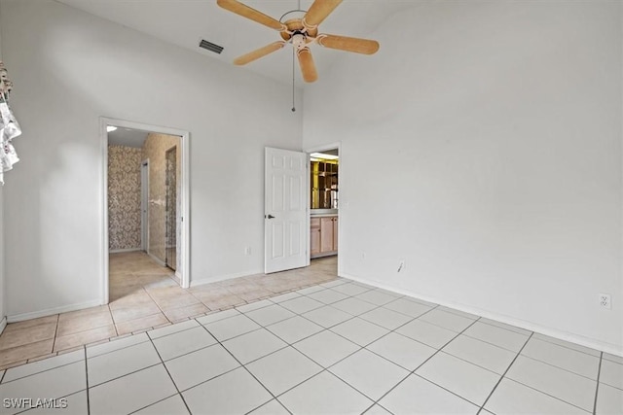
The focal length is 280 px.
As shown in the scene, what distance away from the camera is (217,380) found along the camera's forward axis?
189 centimetres

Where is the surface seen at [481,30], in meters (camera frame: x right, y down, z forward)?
(1.80, -1.88, 2.94)

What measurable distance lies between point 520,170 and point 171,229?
4.88 metres

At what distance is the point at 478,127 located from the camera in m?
2.99

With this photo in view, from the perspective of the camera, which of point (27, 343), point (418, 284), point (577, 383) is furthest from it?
point (418, 284)

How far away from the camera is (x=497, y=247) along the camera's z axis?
2871 millimetres

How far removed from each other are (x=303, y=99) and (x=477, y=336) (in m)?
4.48

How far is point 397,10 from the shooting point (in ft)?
12.0

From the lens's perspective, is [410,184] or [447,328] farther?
[410,184]

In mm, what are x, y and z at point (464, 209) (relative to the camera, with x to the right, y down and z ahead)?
(1713, 22, 3105)

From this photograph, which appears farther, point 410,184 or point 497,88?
point 410,184

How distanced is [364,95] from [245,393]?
3.88m

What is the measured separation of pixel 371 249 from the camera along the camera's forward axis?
13.4ft

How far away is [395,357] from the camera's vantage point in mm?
2188

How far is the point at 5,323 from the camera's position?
8.70 feet

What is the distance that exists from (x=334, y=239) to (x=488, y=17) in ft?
14.8

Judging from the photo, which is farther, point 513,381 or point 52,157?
point 52,157

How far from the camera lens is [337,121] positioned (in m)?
4.54

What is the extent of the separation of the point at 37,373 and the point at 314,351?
1.97 meters

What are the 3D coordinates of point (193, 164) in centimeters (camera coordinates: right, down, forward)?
(-164, -60, 386)

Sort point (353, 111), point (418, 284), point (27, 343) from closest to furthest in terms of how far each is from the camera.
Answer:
point (27, 343) < point (418, 284) < point (353, 111)

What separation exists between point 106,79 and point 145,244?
4.48 m

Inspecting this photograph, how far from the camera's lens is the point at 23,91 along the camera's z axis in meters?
2.76
